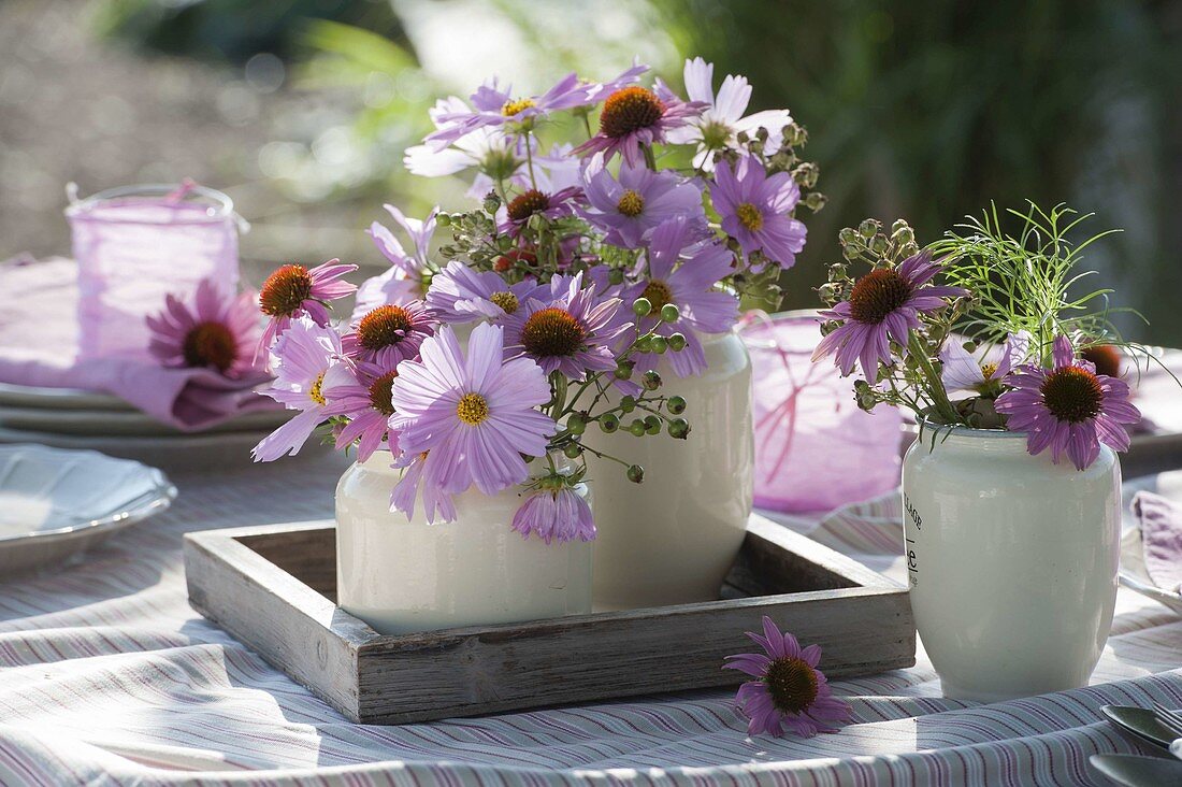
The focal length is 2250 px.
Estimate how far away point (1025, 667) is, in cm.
105.9
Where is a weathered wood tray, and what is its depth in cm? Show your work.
Position in the image: (539, 653)
Edges: (190, 599), (911, 629)
Size in the image = √((911 − 190)² + (629 − 599)²) = 722 px
True size ≈ 35.7 cm
Depth = focal length × true size / size in the image = 2250 × 35.7 / 722 = 111.3 cm
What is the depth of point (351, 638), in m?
1.06
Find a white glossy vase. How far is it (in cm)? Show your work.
Position in the image: (1009, 562)
Edges: (985, 430), (1031, 695)
Size in the image = √((1031 − 985)² + (695 − 430)²) = 269 px
True size ≈ 12.5 cm
Depth = focal length × true size / size in the image = 2250 × 12.5 / 269 = 104.6 cm
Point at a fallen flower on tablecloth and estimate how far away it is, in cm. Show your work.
Position in the image: (787, 686)
Edges: (747, 632), (826, 731)
Size in the image = √((826 − 747)² + (731 − 632)²) = 127 px
True size ≈ 5.9 cm
Depth = focal length × true size / size in the image = 2250 × 5.9 / 127 = 104.5 cm
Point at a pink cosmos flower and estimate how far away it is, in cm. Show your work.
Position in the image: (471, 413)
Edges: (447, 326), (489, 494)
Size in the image = √((489 − 447)² + (494 − 326)²) = 173 px
True size ≈ 7.7 cm
Depth = focal length × true size / size in the image = 2250 × 7.7 / 173 = 100.1 cm
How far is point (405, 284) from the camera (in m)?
1.18
